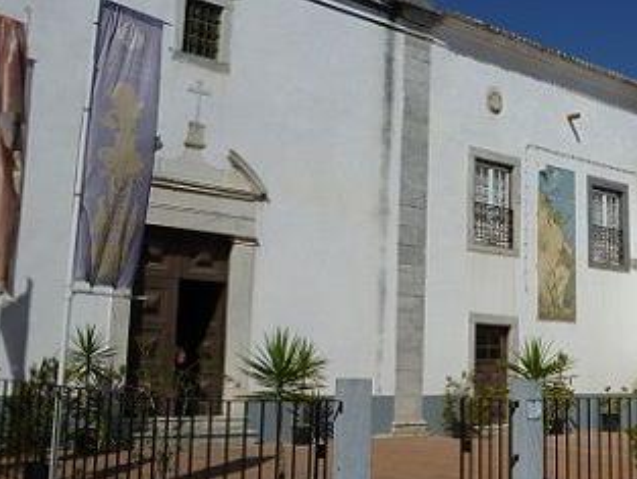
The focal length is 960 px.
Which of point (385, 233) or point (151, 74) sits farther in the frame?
point (385, 233)

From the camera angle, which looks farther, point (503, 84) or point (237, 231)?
point (503, 84)

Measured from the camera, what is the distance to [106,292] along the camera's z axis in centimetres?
1093

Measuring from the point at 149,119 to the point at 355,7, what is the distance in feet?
13.2

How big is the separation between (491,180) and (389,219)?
2.25 m

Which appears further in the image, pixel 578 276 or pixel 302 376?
pixel 578 276

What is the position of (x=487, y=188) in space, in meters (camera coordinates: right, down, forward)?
(2.59, -0.78, 14.59)

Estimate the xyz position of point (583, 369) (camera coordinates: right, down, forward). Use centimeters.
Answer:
(421, 209, 1504)

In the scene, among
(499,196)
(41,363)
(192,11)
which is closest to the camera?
(41,363)

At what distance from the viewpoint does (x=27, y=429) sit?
7535 millimetres

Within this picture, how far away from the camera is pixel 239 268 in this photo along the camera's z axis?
1201cm

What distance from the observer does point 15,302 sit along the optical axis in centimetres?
1036

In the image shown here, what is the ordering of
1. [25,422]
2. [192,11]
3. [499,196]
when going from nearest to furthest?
[25,422], [192,11], [499,196]

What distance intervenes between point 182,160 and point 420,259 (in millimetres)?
3777

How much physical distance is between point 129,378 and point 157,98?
309cm

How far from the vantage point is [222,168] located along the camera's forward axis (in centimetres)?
1195

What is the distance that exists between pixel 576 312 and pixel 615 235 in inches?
67.7

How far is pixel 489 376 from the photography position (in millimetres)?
13982

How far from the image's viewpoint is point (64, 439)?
6.98 m

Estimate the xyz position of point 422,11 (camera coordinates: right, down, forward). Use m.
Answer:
(1.51, -3.34, 13.94)

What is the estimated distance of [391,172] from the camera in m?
13.4

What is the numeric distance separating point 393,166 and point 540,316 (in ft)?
11.4

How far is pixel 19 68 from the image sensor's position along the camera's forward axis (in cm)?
920
